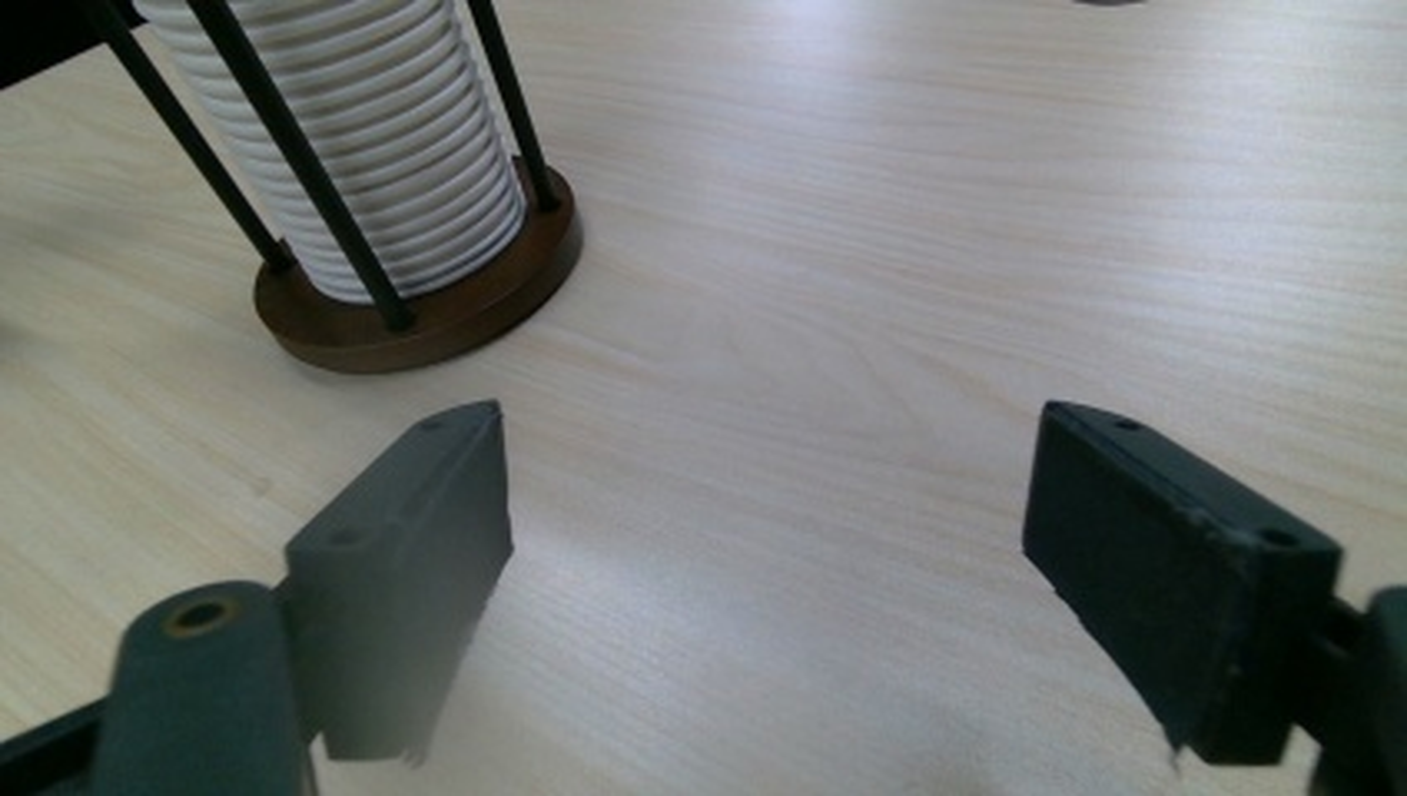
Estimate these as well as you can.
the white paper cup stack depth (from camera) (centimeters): 17.9
